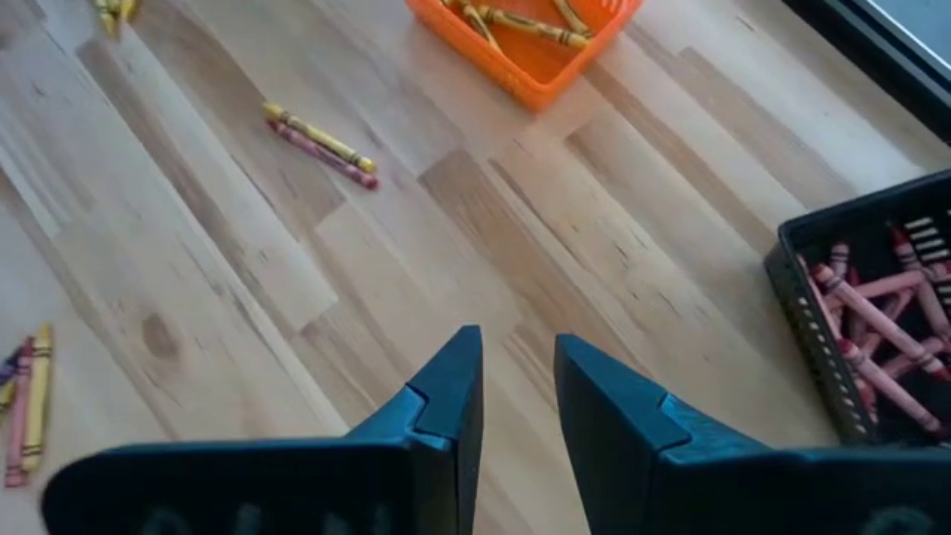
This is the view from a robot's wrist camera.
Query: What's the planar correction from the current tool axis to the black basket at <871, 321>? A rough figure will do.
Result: Go 21 cm right and 7 cm down.
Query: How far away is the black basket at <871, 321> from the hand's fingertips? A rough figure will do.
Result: About 26 cm straight-line.
